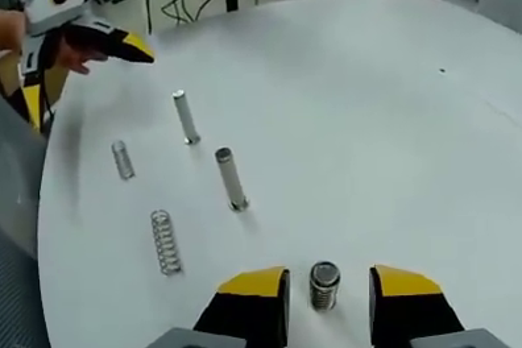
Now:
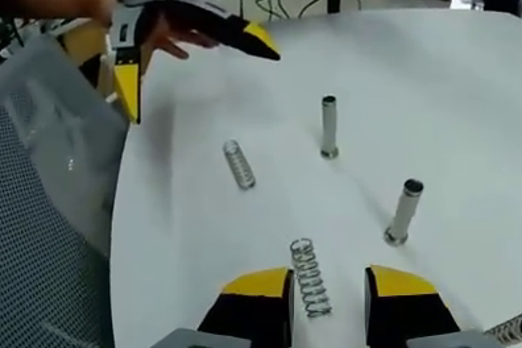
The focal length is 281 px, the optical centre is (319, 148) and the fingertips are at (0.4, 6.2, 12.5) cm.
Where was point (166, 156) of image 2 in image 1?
[75, 164]
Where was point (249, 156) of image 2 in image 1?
[131, 151]
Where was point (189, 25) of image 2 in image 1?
[85, 44]
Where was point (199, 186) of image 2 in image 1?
[96, 184]
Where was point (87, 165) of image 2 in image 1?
[27, 193]
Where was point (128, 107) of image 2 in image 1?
[34, 121]
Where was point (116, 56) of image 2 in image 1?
[25, 80]
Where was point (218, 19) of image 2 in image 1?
[103, 35]
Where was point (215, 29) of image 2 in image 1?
[103, 44]
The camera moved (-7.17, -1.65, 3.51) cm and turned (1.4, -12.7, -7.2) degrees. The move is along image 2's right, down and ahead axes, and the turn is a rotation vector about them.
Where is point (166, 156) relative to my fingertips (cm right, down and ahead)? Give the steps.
Same point in image 1: (75, 164)
Lens distortion: too large to triangulate
Depth by eye ≈ 25.4 cm
Right of the camera ≈ -15.5 cm
Down from the camera ≈ 0.8 cm
From the fingertips = (right, down, depth) - fingertips = (-15.5, 0.8, 25.4) - (0.4, 6.2, 12.5) = (-15.9, -5.4, 12.9) cm
Between the fingers? no
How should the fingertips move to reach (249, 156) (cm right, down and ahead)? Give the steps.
Same point in image 1: (131, 151)
Lens distortion: too large to triangulate
Depth by eye ≈ 25.3 cm
Right of the camera ≈ -6.5 cm
Down from the camera ≈ 0.7 cm
From the fingertips = (right, down, depth) - fingertips = (-6.5, 0.7, 25.3) - (0.4, 6.2, 12.5) = (-6.9, -5.5, 12.8) cm
Between the fingers? no
